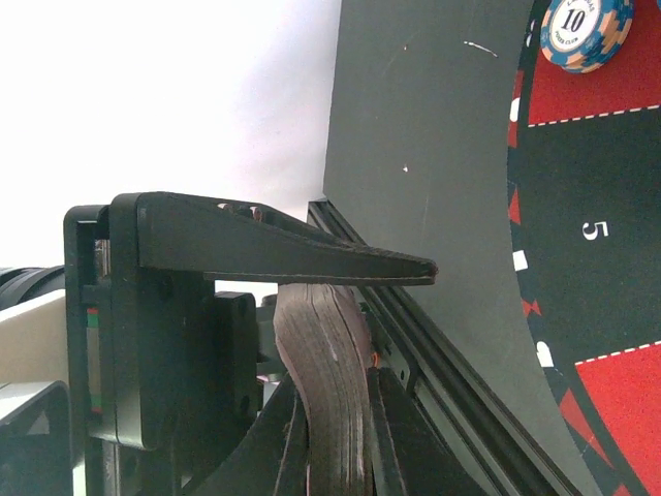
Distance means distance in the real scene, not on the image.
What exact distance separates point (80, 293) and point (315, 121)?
23.09 inches

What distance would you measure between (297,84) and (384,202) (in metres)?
0.290

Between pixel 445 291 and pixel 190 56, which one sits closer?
pixel 445 291

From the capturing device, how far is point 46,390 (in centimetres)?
8.2

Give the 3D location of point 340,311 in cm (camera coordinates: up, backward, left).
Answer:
(-1.3, -8.4, -0.3)

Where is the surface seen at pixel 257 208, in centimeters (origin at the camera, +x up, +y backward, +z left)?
(1.5, -14.3, 2.4)

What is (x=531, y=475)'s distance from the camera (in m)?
0.258

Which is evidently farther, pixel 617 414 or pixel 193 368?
pixel 617 414

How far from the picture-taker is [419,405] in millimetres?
382

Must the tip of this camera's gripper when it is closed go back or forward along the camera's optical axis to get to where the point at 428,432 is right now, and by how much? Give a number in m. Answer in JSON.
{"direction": "back", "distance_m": 0.033}

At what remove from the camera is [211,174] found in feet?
2.102

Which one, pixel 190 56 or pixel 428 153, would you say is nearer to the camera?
pixel 428 153

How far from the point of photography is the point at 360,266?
10.4cm

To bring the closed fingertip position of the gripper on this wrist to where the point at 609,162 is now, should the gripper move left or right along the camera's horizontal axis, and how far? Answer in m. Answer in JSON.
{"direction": "right", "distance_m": 0.136}

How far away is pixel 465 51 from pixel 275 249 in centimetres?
27.0

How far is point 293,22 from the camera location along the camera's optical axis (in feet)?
1.895

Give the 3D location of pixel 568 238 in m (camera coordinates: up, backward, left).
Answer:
(0.006, -0.219, -0.133)

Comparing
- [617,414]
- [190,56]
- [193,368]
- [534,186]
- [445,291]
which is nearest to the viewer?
[193,368]

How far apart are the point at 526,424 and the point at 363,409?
0.234 meters

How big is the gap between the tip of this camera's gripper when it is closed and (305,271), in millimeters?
30

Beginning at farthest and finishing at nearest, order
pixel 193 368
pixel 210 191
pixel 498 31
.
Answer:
1. pixel 210 191
2. pixel 498 31
3. pixel 193 368

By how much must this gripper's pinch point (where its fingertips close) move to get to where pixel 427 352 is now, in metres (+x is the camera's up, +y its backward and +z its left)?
(-0.062, -0.276, -0.090)

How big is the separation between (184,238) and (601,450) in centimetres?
23.3

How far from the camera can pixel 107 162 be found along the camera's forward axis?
589mm

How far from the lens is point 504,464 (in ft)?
0.914

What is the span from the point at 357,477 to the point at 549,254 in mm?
205

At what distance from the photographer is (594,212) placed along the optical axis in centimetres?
20.4
